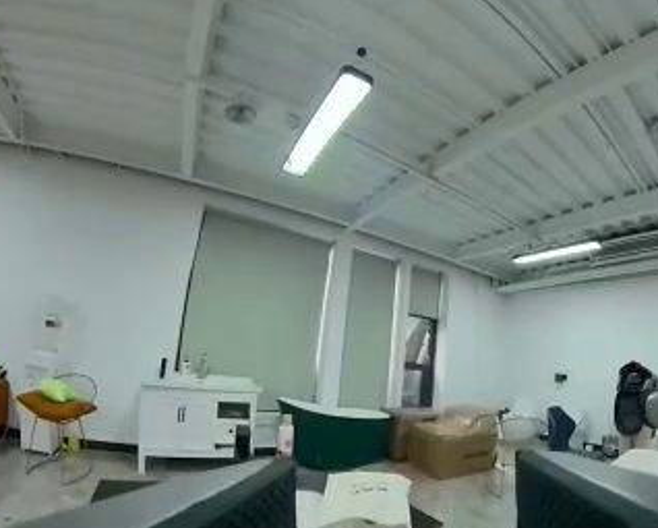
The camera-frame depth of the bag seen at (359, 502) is 0.62 m.
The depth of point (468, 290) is 4.61 m.
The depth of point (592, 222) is 2.50 m.
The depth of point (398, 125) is 2.30 m.
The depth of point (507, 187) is 2.69 m.
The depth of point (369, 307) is 4.02 m.
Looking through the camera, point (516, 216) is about 3.14 m away.
